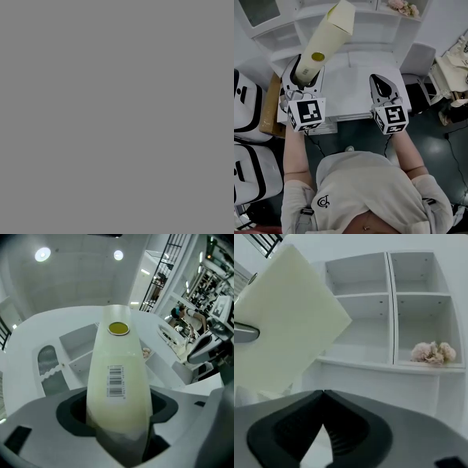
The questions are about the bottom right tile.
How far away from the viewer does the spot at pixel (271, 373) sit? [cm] 23.8 cm
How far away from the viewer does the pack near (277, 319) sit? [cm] 17.9 cm
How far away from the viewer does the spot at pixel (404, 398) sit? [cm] 63.4 cm
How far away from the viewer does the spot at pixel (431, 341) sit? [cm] 65.2 cm
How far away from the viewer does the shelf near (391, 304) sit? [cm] 49.7 cm
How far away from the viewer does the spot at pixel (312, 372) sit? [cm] 65.8 cm
